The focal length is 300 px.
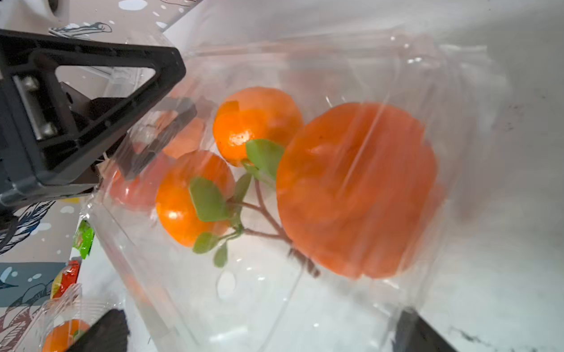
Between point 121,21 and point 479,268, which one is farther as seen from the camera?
point 121,21

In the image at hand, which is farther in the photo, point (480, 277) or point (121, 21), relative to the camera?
point (121, 21)

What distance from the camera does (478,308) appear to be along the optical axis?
0.148 metres

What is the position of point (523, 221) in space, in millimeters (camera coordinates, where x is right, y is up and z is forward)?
(105, -18, 142)

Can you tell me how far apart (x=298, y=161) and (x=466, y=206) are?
85 mm

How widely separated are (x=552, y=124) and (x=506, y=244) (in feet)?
0.173

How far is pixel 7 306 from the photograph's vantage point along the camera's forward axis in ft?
2.018

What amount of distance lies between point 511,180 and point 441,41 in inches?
3.19

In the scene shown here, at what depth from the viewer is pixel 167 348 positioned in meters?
0.299

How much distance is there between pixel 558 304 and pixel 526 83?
0.089m

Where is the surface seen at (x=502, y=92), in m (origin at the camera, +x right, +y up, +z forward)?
(0.107, 0.039, 0.154)

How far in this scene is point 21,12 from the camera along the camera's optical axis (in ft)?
0.537

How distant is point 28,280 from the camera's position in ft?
2.100

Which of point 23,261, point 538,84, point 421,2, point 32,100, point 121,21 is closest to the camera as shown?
point 32,100

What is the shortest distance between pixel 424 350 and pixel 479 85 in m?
0.132

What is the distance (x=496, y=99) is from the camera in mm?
155

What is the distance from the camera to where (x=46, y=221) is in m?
0.660

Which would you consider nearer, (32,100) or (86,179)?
(32,100)

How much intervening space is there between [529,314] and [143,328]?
0.361 meters

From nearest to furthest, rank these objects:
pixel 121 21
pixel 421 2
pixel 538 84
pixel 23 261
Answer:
pixel 538 84 → pixel 421 2 → pixel 121 21 → pixel 23 261

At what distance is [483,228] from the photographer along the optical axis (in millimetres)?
151

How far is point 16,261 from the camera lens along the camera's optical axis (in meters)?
0.623

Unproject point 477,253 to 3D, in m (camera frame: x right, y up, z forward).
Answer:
(0.090, -0.033, 0.151)
